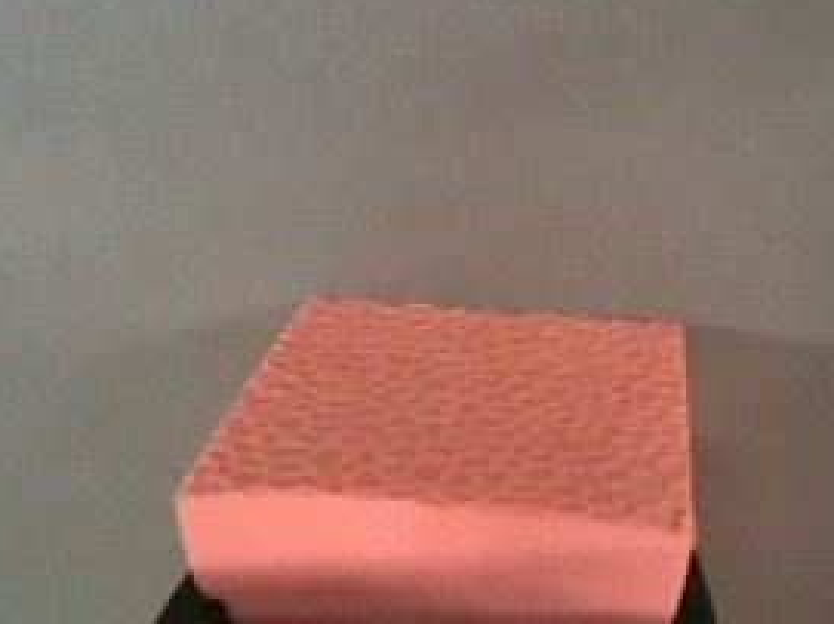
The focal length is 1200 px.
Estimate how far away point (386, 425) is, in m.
0.145
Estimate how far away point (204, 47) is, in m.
0.170
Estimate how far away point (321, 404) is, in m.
0.150
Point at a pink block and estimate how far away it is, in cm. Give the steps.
Position in the image: (435, 511)
Edge pixels: (232, 610), (672, 610)
Size in pixels = 672 − 232 = 440 px
Actual size ≈ 5.0 cm
Distance from the camera = focal length × actual size ÷ size in pixels = 1200 × 5.0 ÷ 440 = 13.6 cm
